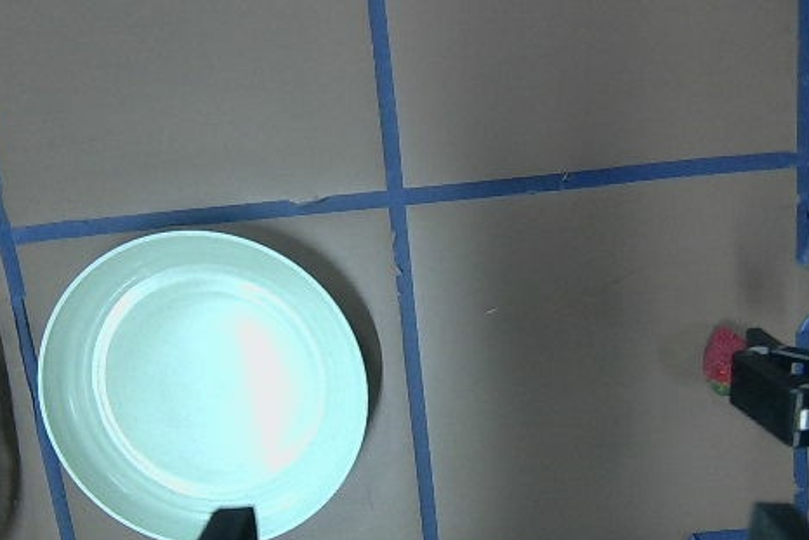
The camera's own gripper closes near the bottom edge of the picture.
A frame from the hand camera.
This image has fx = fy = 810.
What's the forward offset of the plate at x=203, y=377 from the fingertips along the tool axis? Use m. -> That'd be 0.331m.
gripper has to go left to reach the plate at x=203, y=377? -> yes
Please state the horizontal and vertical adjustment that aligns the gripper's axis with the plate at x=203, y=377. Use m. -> Go 0.166m to the left and 0.060m down.
